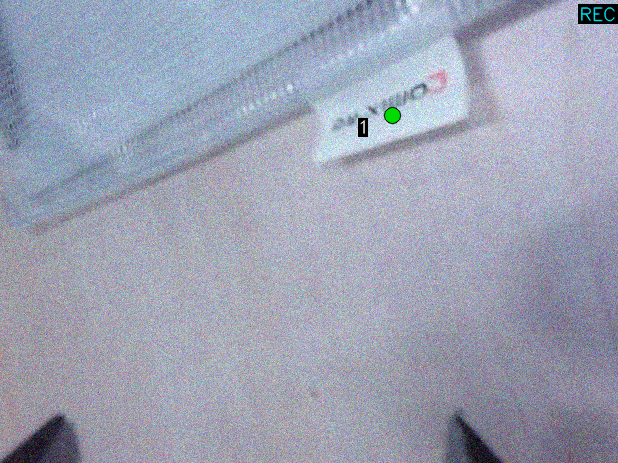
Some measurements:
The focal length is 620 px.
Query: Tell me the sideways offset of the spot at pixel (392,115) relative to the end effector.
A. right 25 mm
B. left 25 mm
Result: A
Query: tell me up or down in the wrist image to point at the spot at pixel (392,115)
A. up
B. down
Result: A
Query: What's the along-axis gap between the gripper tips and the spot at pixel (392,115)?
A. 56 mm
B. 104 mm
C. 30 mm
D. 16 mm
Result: A
